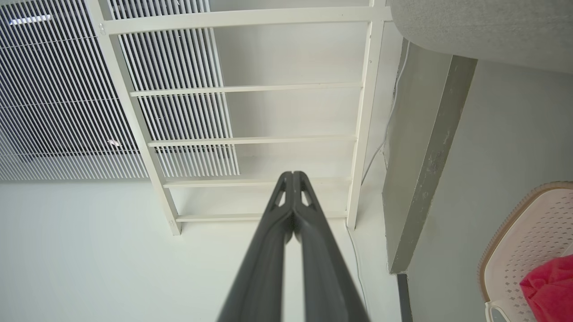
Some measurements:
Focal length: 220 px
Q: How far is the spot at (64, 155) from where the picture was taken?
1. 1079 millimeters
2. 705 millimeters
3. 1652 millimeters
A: 1
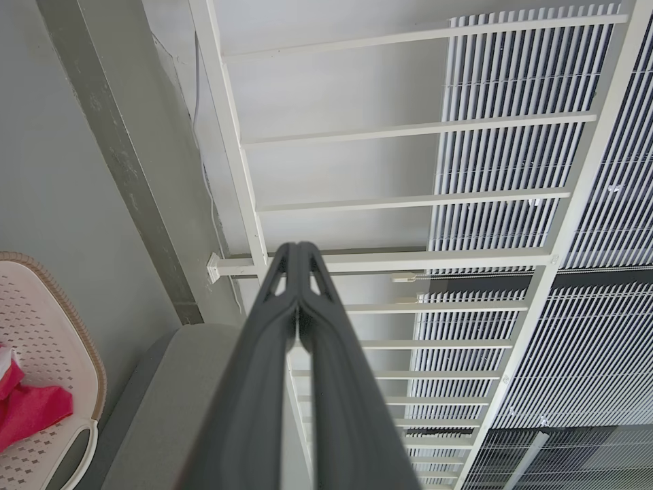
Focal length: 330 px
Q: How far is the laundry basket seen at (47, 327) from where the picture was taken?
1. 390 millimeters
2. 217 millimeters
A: 1
